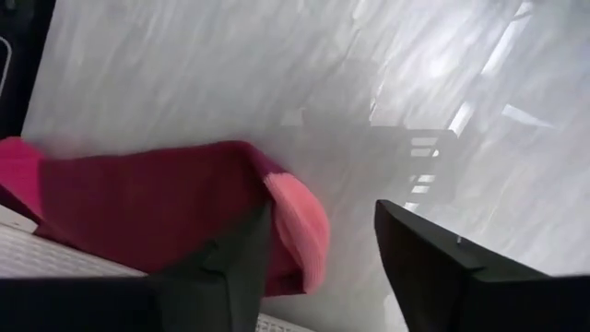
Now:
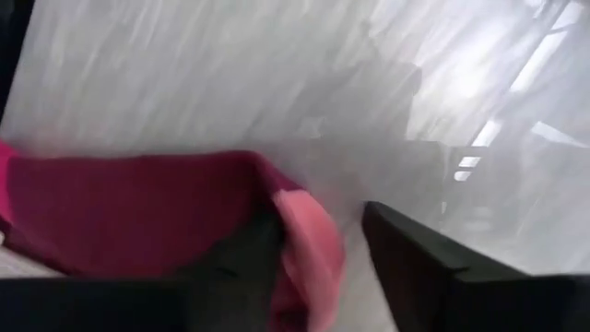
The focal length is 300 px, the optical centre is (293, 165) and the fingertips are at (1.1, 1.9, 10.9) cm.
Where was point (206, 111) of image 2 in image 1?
[213, 103]
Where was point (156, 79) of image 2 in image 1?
[168, 76]
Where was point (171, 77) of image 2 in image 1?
[181, 73]
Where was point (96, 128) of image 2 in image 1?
[115, 124]
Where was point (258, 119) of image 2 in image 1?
[257, 109]
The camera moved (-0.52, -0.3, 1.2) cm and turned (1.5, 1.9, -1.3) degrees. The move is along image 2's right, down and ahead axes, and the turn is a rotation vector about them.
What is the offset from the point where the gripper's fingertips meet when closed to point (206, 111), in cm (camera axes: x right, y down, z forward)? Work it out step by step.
In image 1: (213, 103)
Lens distortion: small
Corrected for the turn = (213, 103) rotated by (-1.5, -1.9, 1.3) degrees = (204, 109)
Disparity in x = 204 - 206 = -2 px, too small to triangulate
Depth by eye ≈ 10.4 cm
Right of the camera = (x - centre x) * depth / focal length = (206 - 293) * 10.4 / 300 = -3.0 cm
Down from the camera = (y - centre y) * depth / focal length = (111 - 165) * 10.4 / 300 = -1.9 cm
Offset = (right, down, depth) - fingertips = (-3.0, -1.9, 10.4) - (1.1, 1.9, 10.9) = (-4.1, -3.8, -0.5) cm
Would the fingertips close on that exact spot? no
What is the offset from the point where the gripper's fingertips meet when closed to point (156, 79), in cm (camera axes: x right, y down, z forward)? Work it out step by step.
In image 1: (168, 76)
Lens distortion: small
Corrected for the turn = (168, 76) rotated by (-1.5, -1.9, 1.3) degrees = (159, 80)
Disparity in x = 159 - 156 = 3 px, too small to triangulate
Depth by eye ≈ 10.4 cm
Right of the camera = (x - centre x) * depth / focal length = (156 - 293) * 10.4 / 300 = -4.7 cm
Down from the camera = (y - centre y) * depth / focal length = (79 - 165) * 10.4 / 300 = -3.0 cm
Offset = (right, down, depth) - fingertips = (-4.7, -3.0, 10.4) - (1.1, 1.9, 10.9) = (-5.8, -4.9, -0.5) cm
Would the fingertips close on that exact spot? no
